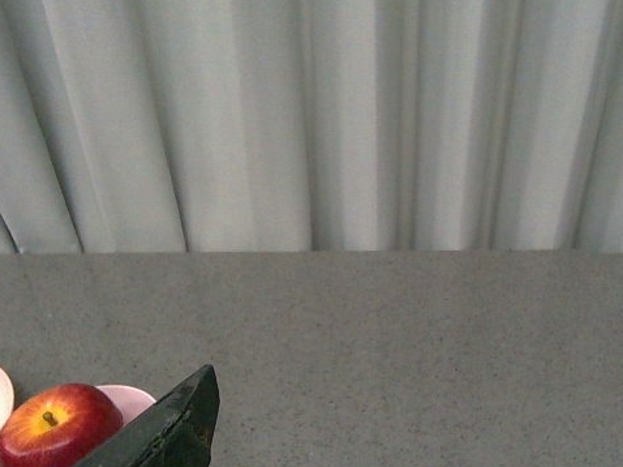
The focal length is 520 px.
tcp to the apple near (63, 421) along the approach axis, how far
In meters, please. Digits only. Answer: 0.179
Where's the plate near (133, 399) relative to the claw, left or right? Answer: left
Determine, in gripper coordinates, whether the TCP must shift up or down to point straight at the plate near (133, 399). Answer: down
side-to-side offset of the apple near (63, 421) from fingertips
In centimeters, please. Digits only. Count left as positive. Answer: 22.9
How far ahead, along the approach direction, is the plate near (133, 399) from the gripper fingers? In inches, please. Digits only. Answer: 9.5
